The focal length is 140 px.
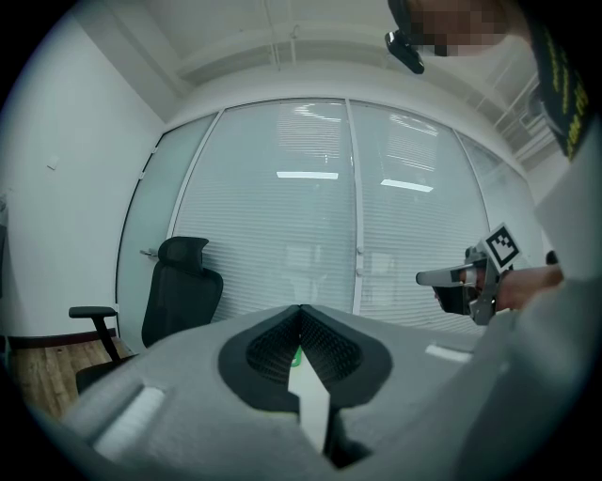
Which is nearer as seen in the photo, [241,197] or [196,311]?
[196,311]

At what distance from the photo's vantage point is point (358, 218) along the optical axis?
2.108ft

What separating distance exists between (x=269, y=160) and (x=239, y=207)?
33.7 centimetres

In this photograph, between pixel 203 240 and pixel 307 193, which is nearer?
pixel 203 240

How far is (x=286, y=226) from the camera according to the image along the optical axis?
688 millimetres

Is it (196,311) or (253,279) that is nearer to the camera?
(196,311)

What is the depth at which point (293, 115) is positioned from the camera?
33.81 inches

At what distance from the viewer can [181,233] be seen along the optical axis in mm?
732

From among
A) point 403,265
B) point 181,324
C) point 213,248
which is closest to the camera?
point 181,324

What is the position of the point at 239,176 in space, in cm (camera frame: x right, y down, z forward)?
(-36.3, -37.3, 77.3)

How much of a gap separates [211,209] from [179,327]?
2.074ft

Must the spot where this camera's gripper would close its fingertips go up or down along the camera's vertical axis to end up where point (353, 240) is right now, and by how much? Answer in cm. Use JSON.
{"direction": "up", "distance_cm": 4.1}

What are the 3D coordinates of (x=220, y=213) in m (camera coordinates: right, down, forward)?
(-0.448, -0.139, 0.733)

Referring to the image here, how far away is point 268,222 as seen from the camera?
2.296 feet

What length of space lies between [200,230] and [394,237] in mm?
1045

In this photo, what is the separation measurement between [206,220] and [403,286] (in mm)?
1104

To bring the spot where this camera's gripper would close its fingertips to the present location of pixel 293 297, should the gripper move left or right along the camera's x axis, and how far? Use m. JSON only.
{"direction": "left", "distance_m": 0.036}

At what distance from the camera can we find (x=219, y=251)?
0.69 meters

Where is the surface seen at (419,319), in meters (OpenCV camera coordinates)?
(0.600, 0.410, 0.525)

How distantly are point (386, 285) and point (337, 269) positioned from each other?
0.25m

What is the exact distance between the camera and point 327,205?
693mm

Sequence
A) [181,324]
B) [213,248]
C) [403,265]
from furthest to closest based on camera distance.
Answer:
[213,248]
[403,265]
[181,324]

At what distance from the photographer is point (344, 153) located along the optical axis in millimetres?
749

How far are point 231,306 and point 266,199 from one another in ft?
1.90

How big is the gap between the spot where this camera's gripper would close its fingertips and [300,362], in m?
0.43

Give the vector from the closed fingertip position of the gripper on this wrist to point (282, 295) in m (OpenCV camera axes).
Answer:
(-0.088, 0.211, 0.513)

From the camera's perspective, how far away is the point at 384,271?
1.951 feet
